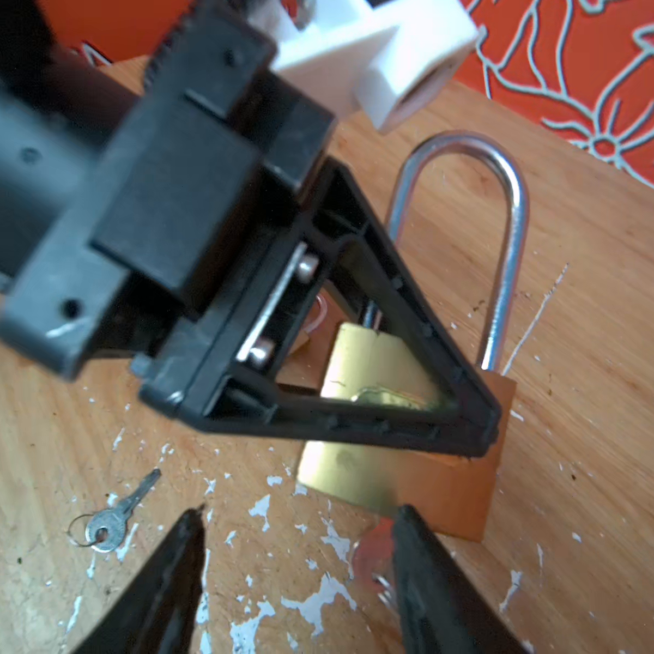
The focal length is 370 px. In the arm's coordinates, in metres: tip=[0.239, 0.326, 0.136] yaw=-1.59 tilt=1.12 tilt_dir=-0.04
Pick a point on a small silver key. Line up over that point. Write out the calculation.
Small silver key: at (113, 518)
Going straight down, the gripper lands at: (283, 570)
Offset right in the picture ~ -0.092 m
Offset up in the picture ~ 0.022 m
Picture right, in the arm's axes = (cos(yaw), sin(yaw)) = (cos(-1.59), sin(-1.59)) = (-0.019, -1.000)
Picture up, in the arm's axes = (-sin(yaw), cos(yaw)) = (1.000, -0.019)
Move = offset right * picture right + offset up * picture up = -0.092 * (-0.019, -1.000) + 0.022 * (1.000, -0.019) = (0.024, 0.092) m
Goal = tip + move = (0.239, 0.326) + (0.024, 0.092) = (0.263, 0.418) m
Length of the move = sqrt(0.024**2 + 0.092**2) = 0.095 m
Already lined up (within 0.02 m)? 0.095 >= 0.02, so no
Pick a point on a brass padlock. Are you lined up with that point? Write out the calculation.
Brass padlock: at (353, 476)
Going straight down, the gripper lands at: (283, 570)
Offset right in the picture ~ 0.016 m
Offset up in the picture ~ 0.011 m
Picture right, in the arm's axes = (cos(yaw), sin(yaw)) = (cos(-1.59), sin(-1.59)) = (-0.019, -1.000)
Picture up, in the arm's axes = (-sin(yaw), cos(yaw)) = (1.000, -0.019)
Move = offset right * picture right + offset up * picture up = 0.016 * (-0.019, -1.000) + 0.011 * (1.000, -0.019) = (0.011, -0.016) m
Goal = tip + move = (0.239, 0.326) + (0.011, -0.016) = (0.250, 0.310) m
Length of the move = sqrt(0.011**2 + (-0.016)**2) = 0.019 m
Lined up (within 0.02 m)? 0.019 < 0.02, so yes
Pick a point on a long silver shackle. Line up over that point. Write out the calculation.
Long silver shackle: at (516, 228)
Going straight down, the gripper lands at: (283, 570)
Offset right in the picture ~ 0.073 m
Offset up in the picture ~ 0.078 m
Picture right, in the arm's axes = (cos(yaw), sin(yaw)) = (cos(-1.59), sin(-1.59)) = (-0.019, -1.000)
Picture up, in the arm's axes = (-sin(yaw), cos(yaw)) = (1.000, -0.019)
Move = offset right * picture right + offset up * picture up = 0.073 * (-0.019, -1.000) + 0.078 * (1.000, -0.019) = (0.077, -0.074) m
Goal = tip + move = (0.239, 0.326) + (0.077, -0.074) = (0.316, 0.252) m
Length of the move = sqrt(0.077**2 + (-0.074)**2) = 0.107 m
Already lined up (within 0.02 m)? 0.107 >= 0.02, so no
